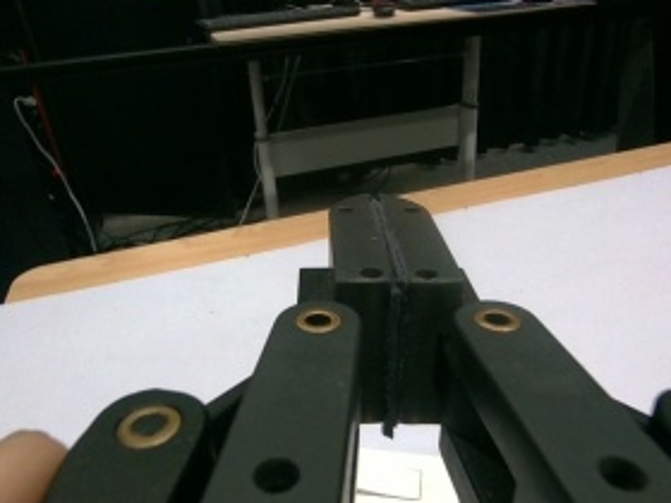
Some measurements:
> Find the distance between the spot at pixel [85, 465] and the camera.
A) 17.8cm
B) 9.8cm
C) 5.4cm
C)
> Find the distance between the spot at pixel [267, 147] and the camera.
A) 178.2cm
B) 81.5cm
A)
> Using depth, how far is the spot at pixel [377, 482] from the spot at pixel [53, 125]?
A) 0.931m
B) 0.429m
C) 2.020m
C)
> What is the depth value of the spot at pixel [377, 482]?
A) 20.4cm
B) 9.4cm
A)
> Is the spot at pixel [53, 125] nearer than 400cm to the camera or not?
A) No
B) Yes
B)
